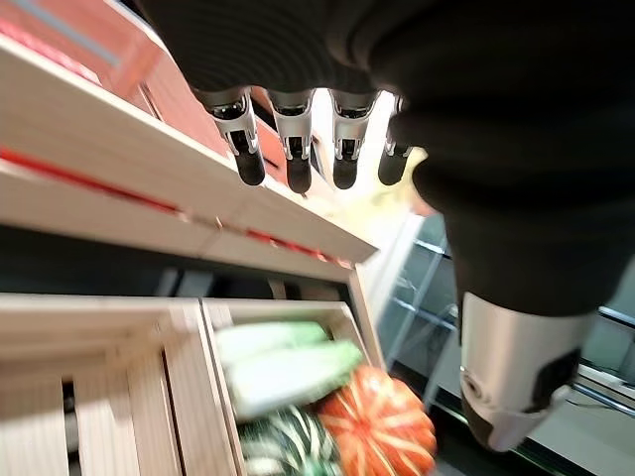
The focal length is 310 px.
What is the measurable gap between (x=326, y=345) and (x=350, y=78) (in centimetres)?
57.2

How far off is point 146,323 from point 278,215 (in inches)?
8.04

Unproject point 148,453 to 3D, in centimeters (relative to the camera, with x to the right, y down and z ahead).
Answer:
(-20.2, 22.7, 35.8)

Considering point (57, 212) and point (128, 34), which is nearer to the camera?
point (57, 212)

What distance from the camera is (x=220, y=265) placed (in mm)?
433

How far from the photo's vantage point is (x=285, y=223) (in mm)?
439

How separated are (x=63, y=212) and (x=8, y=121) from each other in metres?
0.084

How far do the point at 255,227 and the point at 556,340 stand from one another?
1.200ft

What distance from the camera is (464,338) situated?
0.307 feet

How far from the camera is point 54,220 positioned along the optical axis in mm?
261

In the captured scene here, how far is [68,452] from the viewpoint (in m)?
0.305

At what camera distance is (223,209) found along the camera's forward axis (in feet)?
1.157

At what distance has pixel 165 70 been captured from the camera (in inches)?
20.85

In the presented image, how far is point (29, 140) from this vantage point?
0.208m

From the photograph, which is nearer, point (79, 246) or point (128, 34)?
point (79, 246)

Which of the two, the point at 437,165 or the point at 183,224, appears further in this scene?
the point at 183,224

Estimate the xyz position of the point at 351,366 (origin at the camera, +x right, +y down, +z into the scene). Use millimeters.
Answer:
(55, 217, 613)

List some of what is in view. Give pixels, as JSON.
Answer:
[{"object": "pumpkin", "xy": [377, 423]}]
